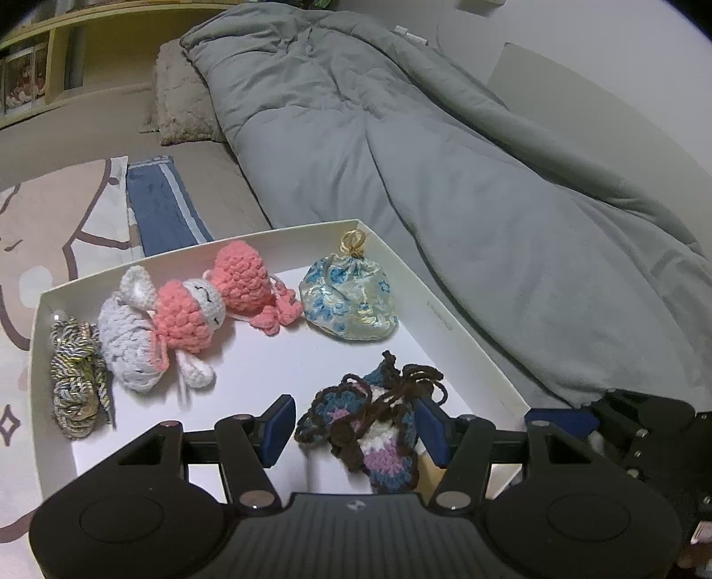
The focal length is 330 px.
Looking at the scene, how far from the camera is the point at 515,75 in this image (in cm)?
55.6

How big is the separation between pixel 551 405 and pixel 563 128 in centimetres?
64.8

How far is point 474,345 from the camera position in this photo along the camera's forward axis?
0.839ft

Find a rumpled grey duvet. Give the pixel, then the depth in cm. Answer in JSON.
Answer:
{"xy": [445, 187], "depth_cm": 30.4}

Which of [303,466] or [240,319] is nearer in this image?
[303,466]

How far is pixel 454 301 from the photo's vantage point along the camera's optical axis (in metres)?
0.285

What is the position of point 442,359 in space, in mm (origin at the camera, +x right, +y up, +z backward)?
(78, -31, -286)

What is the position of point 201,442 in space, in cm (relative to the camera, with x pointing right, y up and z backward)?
(-4.6, -3.5, -8.8)

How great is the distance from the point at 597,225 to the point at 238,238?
0.436 m

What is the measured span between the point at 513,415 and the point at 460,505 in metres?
0.207

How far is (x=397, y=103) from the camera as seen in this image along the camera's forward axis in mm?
428

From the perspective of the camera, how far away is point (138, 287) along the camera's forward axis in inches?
7.67

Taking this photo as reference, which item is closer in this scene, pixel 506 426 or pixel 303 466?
pixel 303 466

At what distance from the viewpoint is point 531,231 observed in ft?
0.871

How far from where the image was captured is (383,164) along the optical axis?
1.117 feet

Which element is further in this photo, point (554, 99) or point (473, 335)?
point (554, 99)

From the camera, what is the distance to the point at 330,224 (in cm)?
31.3
